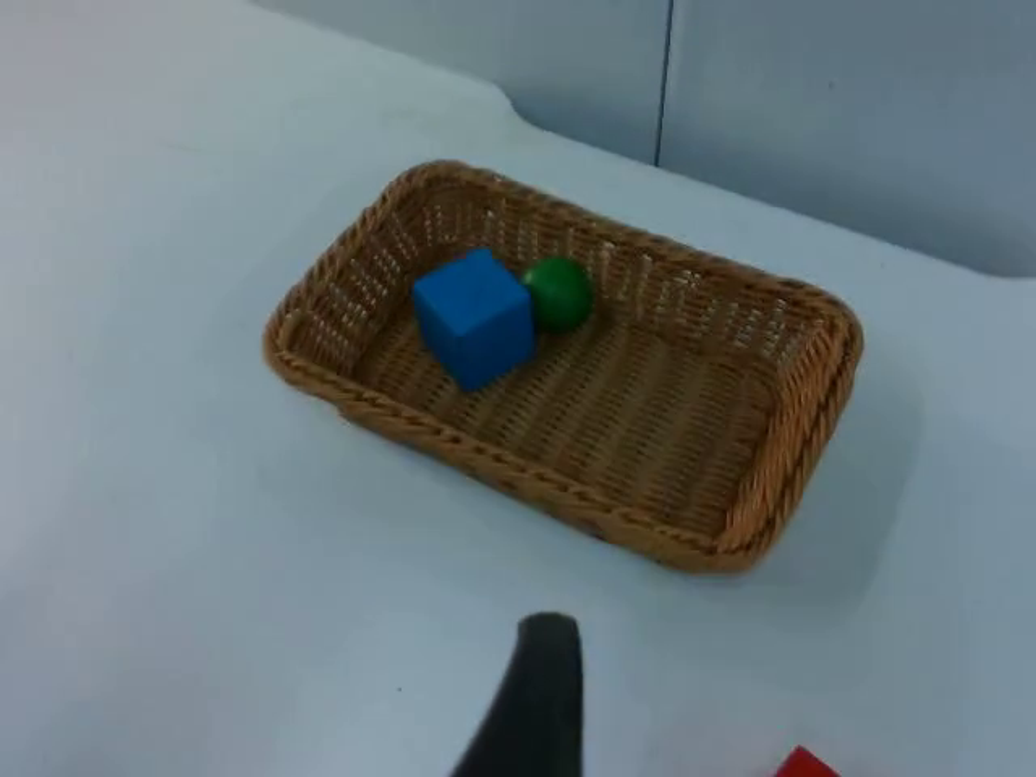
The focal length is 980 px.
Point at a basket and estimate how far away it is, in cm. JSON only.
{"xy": [534, 470], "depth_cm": 48.3}
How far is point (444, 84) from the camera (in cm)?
76.5
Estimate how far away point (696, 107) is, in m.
0.684
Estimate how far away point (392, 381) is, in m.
0.584
